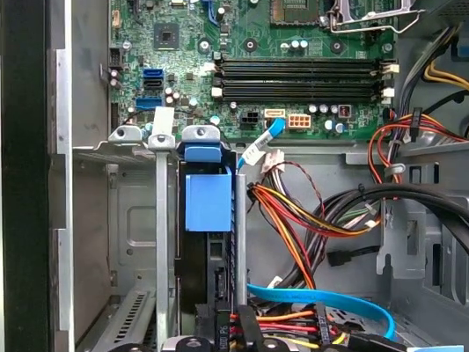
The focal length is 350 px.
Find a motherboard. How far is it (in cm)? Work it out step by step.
Location: (235, 49)
Endpoints: (110, 55), (393, 55)
Size in pixels = 393 - 110 = 283 px
True size ~ 24.1 cm
Depth = focal length * true size / size in pixels = 350 * 24.1 / 283 = 29.8 cm
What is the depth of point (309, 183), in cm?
30.9
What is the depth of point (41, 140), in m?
0.141
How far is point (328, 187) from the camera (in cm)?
31.0
